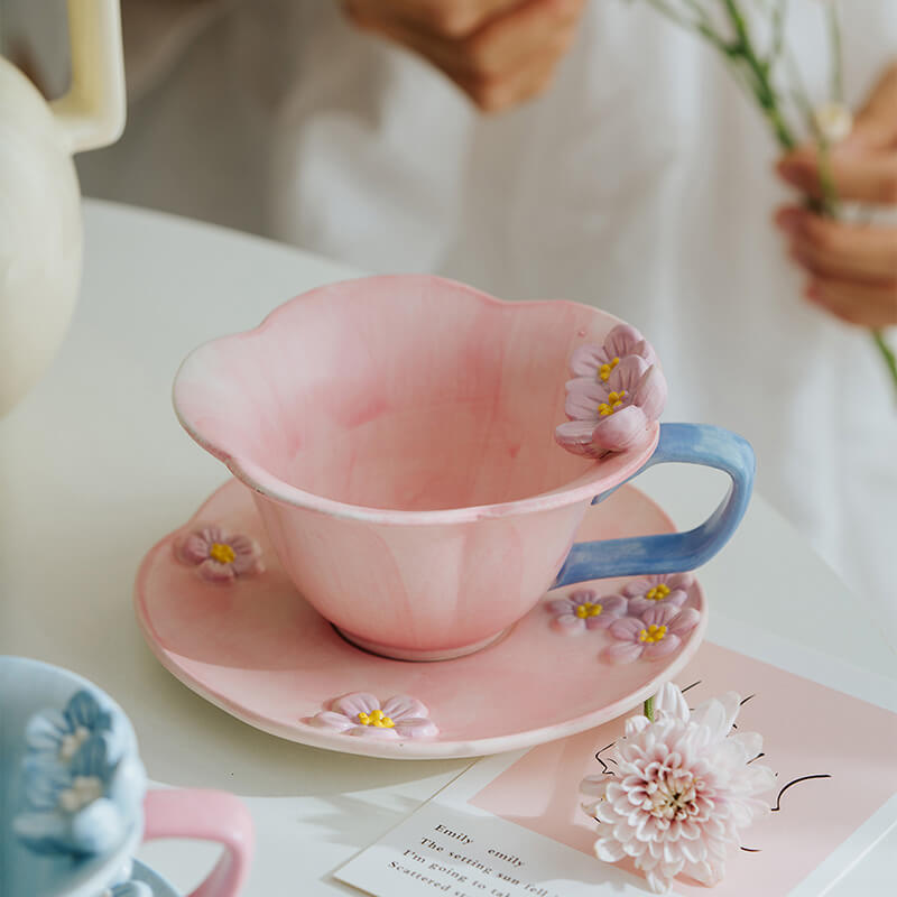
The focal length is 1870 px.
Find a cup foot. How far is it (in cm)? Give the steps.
Position in the image: (418, 655)
Endpoints: (335, 628), (499, 639)
Size in pixels = √((499 - 335)² + (639 - 628)²) = 164 px
Physical size ≈ 4.4 cm
Depth = focal length × physical size / size in pixels = 1870 × 4.4 / 164 = 50.2 cm
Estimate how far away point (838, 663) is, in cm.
51.4
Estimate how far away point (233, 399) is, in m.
0.491
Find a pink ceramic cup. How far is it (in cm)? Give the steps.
Position in the image: (407, 454)
Endpoints: (201, 347), (690, 566)
Size in pixels = √((690 - 201)² + (566 - 347)²) = 536 px
Physical size ≈ 14.9 cm
Depth = focal length × physical size / size in pixels = 1870 × 14.9 / 536 = 52.0 cm
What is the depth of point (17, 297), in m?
0.532
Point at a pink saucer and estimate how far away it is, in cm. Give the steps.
Position in the image: (318, 664)
Endpoints: (144, 632), (673, 673)
Size in pixels = √((673 - 144)² + (673 - 632)²) = 531 px
Physical size ≈ 13.9 cm
Depth = focal length × physical size / size in pixels = 1870 × 13.9 / 531 = 49.0 cm
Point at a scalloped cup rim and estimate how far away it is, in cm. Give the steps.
Position in the image: (394, 514)
Endpoints: (175, 409), (643, 463)
Size in pixels = √((643 - 175)² + (463 - 409)²) = 471 px
Physical size ≈ 11.3 cm
Depth = focal length × physical size / size in pixels = 1870 × 11.3 / 471 = 44.9 cm
